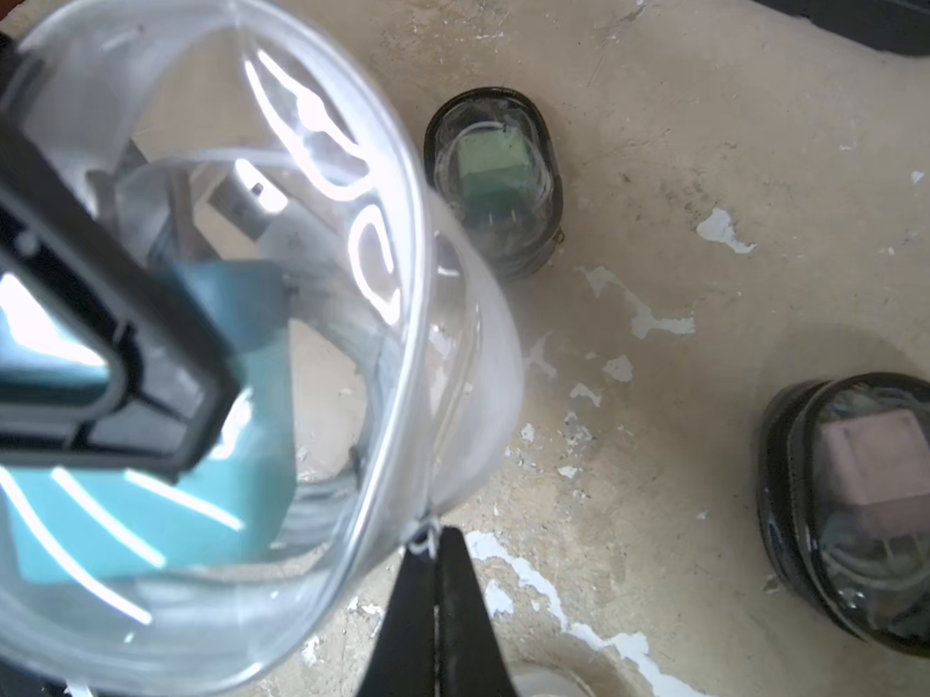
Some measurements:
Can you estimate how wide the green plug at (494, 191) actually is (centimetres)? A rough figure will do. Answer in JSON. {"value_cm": 4}
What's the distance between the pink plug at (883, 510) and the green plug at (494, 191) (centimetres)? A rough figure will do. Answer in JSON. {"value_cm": 22}
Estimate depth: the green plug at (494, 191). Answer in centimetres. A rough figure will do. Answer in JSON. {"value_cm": 26}
